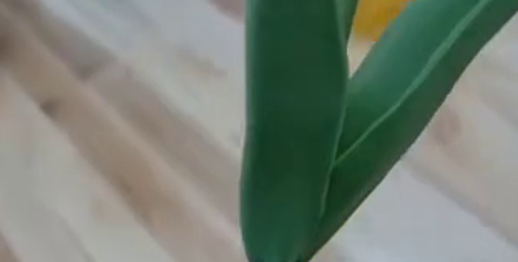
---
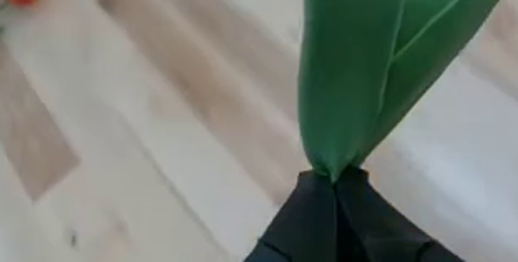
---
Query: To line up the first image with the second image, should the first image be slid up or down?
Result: up
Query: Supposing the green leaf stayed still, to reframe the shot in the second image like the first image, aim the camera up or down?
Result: up
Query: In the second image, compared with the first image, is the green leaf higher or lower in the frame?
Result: higher
